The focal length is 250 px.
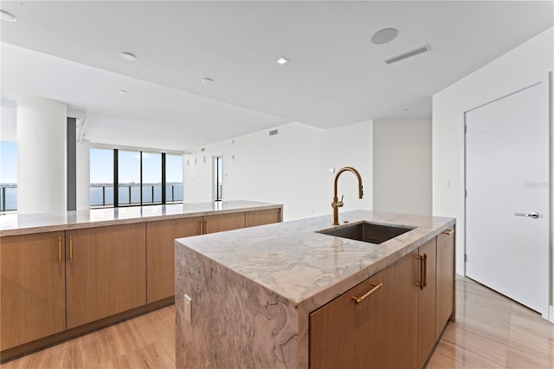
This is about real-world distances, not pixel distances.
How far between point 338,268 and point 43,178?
197 inches

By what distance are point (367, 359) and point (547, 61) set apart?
9.66 ft

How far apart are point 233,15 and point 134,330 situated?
2575mm

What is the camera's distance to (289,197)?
674cm

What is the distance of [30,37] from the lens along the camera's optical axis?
2.09 meters

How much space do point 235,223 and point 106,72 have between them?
8.56ft

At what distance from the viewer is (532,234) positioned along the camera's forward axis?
231cm

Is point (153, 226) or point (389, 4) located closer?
point (389, 4)

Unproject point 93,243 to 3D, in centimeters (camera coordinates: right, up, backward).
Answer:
(-141, -45, -190)

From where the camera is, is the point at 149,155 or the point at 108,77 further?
the point at 149,155

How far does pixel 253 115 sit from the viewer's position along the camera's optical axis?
562 centimetres

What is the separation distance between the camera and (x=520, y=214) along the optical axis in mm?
2414

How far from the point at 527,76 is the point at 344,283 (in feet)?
9.72

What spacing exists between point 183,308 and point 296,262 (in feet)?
2.12

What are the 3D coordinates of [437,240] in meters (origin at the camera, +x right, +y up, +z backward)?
(1.05, -0.36, -1.62)

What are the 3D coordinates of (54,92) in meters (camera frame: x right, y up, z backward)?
(-3.43, 1.42, -3.82)

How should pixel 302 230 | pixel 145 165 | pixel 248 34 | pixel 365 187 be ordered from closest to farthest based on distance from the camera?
pixel 302 230 < pixel 248 34 < pixel 365 187 < pixel 145 165

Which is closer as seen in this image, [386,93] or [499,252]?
[499,252]

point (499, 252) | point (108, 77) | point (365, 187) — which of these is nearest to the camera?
point (499, 252)

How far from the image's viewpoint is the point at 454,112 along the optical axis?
3283 millimetres

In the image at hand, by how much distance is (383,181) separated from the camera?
518 centimetres

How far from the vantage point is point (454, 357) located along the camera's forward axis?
1667 millimetres

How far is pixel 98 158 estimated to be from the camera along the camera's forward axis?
30.6 ft
